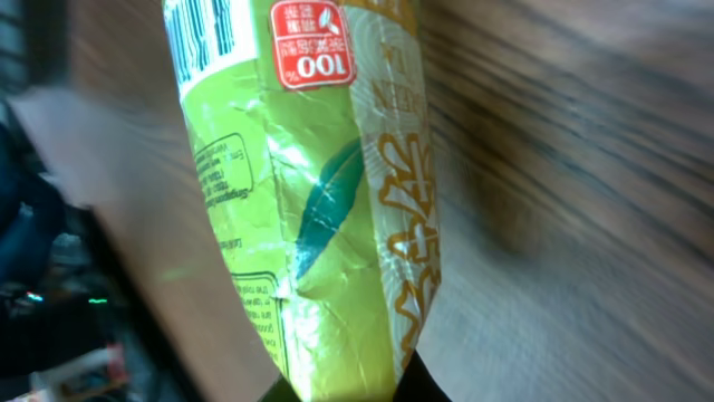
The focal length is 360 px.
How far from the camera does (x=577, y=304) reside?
0.116m

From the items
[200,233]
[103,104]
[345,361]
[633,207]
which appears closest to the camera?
[345,361]

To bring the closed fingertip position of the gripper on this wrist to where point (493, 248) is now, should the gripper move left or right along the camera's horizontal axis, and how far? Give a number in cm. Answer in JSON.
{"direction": "right", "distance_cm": 5.1}

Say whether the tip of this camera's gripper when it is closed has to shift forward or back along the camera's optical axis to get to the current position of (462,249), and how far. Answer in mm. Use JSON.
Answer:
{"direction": "forward", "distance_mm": 44}

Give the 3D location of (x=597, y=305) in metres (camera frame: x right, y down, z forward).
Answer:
(0.077, 0.033, 0.113)

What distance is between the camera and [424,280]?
0.076 metres

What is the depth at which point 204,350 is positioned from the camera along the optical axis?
0.976 feet

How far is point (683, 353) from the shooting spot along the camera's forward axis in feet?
0.333

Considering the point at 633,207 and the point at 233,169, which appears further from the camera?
the point at 633,207

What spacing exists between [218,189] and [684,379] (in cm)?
13.6

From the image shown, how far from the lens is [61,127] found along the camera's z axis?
0.455 m

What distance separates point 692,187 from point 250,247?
11.2cm

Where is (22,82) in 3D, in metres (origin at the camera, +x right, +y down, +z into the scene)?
(-0.352, -0.124, 0.381)

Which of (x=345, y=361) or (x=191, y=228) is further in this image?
(x=191, y=228)

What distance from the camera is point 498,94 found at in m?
0.121

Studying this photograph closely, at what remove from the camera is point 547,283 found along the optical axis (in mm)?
121

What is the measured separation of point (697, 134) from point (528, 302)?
68 mm

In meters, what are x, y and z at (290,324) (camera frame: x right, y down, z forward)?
(-0.011, 0.023, 0.065)

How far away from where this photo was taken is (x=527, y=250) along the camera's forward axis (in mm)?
124

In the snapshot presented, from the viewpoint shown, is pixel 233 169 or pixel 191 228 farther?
pixel 191 228

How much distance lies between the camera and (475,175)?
0.130 meters

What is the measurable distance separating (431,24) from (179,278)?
281mm

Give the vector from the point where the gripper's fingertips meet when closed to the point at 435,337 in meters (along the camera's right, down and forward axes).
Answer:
(0.035, 0.024, 0.058)

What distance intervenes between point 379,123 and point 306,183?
0.020 meters

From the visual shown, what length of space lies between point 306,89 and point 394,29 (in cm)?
2.7

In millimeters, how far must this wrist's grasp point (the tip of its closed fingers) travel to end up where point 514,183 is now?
73

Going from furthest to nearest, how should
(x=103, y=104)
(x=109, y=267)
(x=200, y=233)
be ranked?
(x=109, y=267)
(x=103, y=104)
(x=200, y=233)
